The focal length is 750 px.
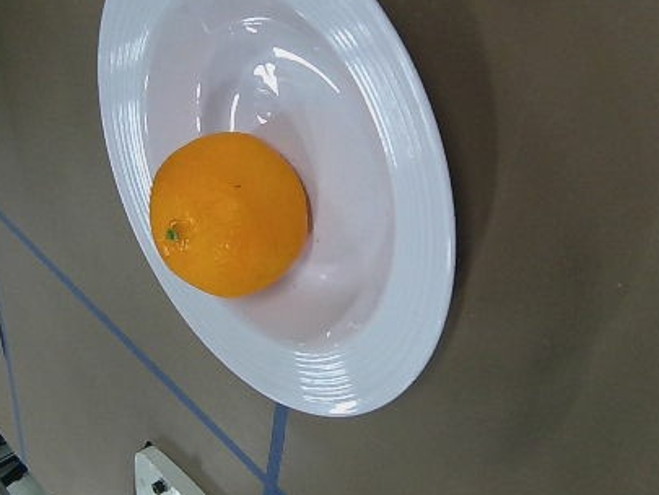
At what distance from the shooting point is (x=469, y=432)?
1.070ft

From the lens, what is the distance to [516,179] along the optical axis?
26.5 cm

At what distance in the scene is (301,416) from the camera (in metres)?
0.417

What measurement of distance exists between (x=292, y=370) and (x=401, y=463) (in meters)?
0.075

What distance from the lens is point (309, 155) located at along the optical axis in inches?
12.91

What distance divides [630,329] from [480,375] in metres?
0.072

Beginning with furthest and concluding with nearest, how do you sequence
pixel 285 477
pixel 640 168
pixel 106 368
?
pixel 106 368 > pixel 285 477 > pixel 640 168

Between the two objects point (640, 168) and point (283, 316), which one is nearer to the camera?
point (640, 168)

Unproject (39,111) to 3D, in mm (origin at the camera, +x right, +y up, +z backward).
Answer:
(-203, 95, -519)

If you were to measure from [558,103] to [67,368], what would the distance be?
550mm

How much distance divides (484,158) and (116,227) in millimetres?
302

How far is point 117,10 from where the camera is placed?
34.1 centimetres

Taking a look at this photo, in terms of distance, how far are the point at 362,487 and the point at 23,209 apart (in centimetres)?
37.5

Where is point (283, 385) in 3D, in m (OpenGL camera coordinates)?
(-0.022, -0.065, -0.353)

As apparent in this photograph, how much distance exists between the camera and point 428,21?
267mm

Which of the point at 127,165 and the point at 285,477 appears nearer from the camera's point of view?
the point at 127,165

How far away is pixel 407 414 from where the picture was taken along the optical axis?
35.1 centimetres

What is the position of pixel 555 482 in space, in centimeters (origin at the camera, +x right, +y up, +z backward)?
(9.0, -9.4, -30.1)

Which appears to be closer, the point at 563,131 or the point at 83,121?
the point at 563,131

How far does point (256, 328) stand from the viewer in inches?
14.26

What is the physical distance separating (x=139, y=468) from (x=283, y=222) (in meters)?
0.349

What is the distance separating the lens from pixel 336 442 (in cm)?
40.2

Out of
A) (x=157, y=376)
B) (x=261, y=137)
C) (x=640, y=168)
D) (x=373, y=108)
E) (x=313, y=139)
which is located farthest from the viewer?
(x=157, y=376)
